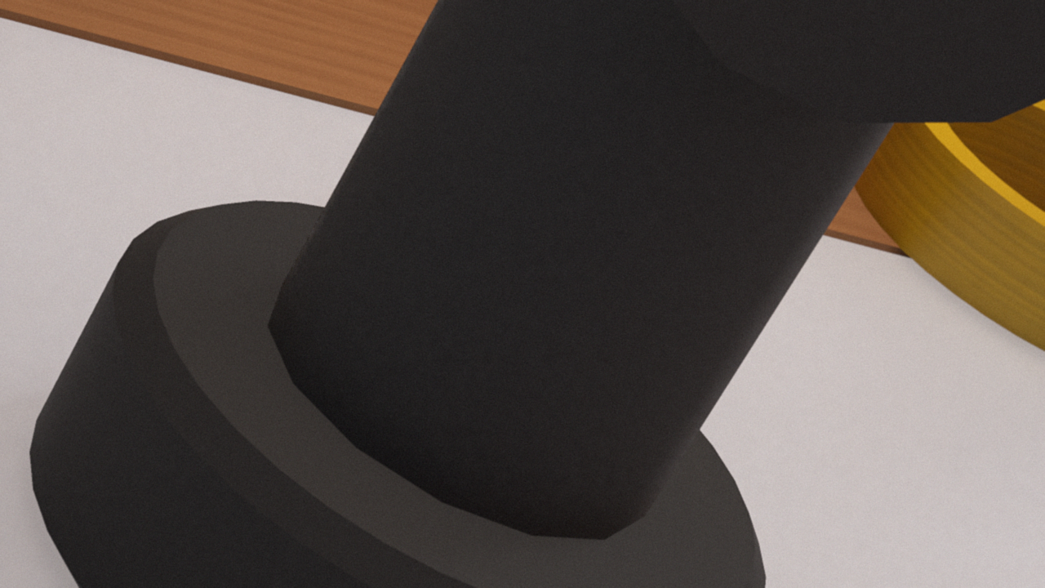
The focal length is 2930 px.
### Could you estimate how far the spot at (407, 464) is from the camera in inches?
The camera sees the spot at (407, 464) at a depth of 14.6 inches.

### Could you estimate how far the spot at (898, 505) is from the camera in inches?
The camera sees the spot at (898, 505) at a depth of 20.8 inches.

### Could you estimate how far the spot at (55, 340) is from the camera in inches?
The camera sees the spot at (55, 340) at a depth of 16.9 inches.

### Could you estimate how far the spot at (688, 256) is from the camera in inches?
The camera sees the spot at (688, 256) at a depth of 14.1 inches.

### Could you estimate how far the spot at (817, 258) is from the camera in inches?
The camera sees the spot at (817, 258) at a depth of 24.2 inches.

